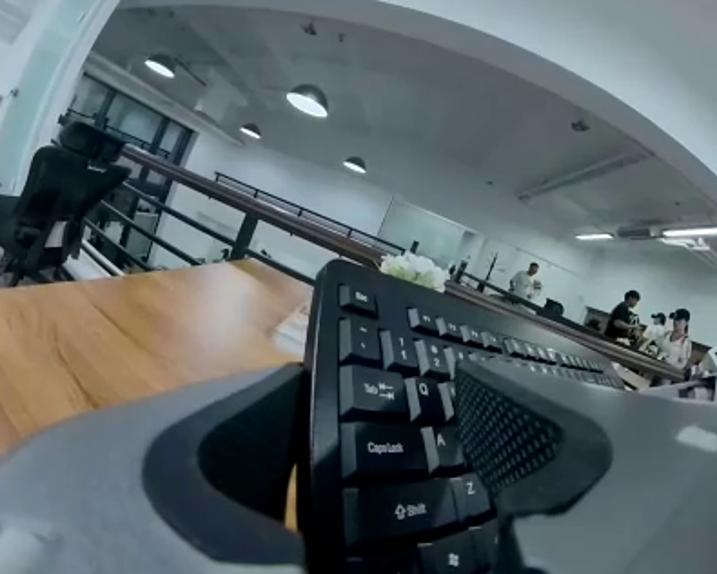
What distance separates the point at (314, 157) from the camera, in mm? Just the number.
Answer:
5683
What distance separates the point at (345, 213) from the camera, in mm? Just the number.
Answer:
6100
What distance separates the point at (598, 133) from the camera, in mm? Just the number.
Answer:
2344
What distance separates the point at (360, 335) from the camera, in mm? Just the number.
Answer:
106
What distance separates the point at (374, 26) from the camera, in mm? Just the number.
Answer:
1061
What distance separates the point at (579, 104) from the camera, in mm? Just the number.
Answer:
971
